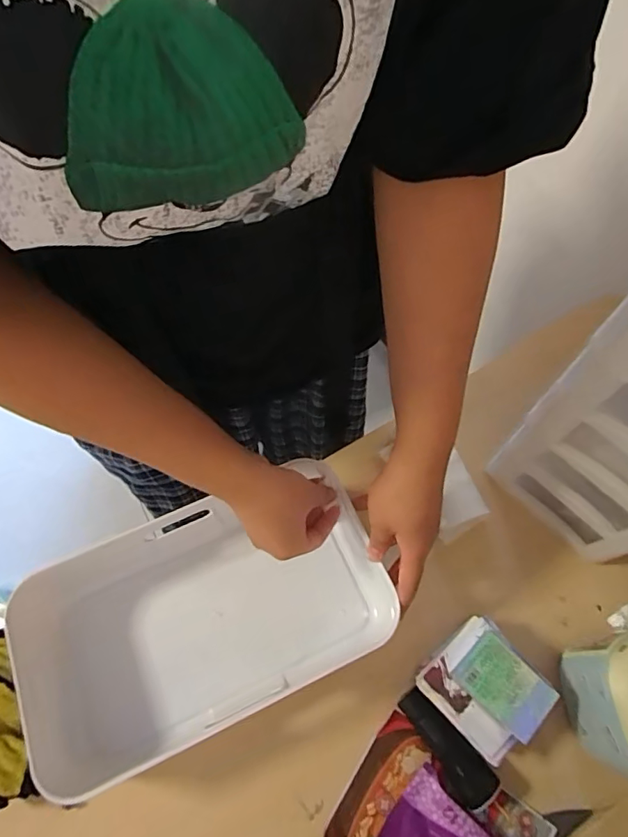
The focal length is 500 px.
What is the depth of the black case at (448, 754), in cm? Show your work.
Endpoints: (400, 699), (487, 803)
Real size ≈ 11.6 cm
Apparent size = √((487 - 400)² + (803 - 699)²) = 136 px
Distance = focal length · real size / apparent size = 500 · 11.6 / 136 = 42.6 cm
